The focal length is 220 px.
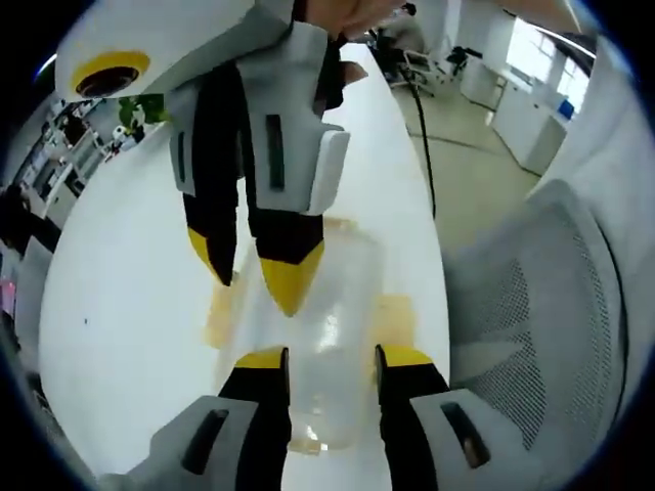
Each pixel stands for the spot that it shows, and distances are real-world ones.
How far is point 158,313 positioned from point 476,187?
1783mm

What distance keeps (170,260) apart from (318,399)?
0.861 ft

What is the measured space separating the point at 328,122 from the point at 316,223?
37.9cm

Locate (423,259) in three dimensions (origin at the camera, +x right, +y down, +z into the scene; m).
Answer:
(0.105, 0.014, 0.239)

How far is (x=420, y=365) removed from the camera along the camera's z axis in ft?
0.256

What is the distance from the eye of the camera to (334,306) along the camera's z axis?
0.216 metres

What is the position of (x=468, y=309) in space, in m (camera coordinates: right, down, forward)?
(0.157, 0.072, 0.210)

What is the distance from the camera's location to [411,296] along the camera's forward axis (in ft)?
0.718

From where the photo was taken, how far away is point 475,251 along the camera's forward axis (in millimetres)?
206

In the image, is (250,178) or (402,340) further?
(402,340)

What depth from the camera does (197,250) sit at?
119mm

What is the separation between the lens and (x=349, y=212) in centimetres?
27.3

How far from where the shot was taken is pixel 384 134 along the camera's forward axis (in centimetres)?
36.0

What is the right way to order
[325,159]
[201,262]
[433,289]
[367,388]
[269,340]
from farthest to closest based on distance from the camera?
[201,262] > [433,289] > [269,340] > [367,388] > [325,159]

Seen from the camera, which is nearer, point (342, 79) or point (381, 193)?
point (342, 79)

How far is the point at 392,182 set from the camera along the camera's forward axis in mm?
297

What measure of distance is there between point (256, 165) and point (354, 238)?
7.53 inches
